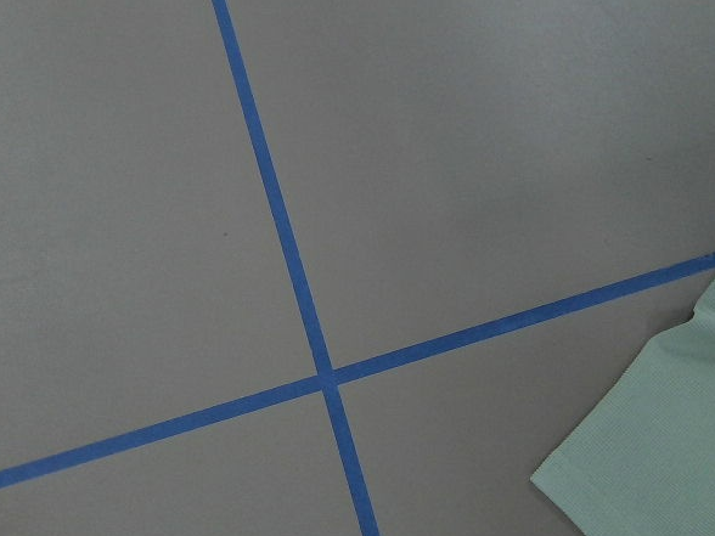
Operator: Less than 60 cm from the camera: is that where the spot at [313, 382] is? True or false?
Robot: true
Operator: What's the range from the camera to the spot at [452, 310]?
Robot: 36.9 cm
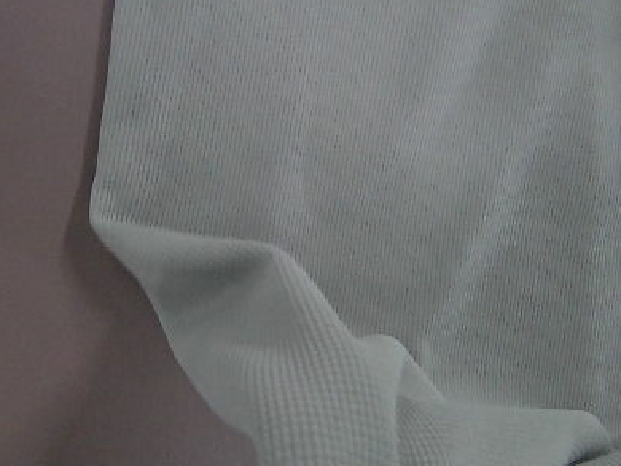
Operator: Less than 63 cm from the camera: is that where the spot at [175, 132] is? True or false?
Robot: true
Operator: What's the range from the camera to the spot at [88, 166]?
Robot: 28.6 cm
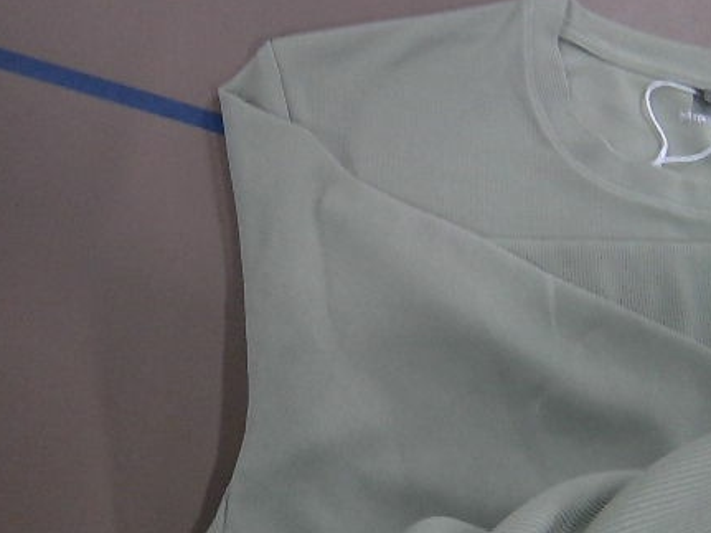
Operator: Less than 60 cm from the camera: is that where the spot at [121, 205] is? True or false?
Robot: true
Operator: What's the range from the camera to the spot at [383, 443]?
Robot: 36.1 cm
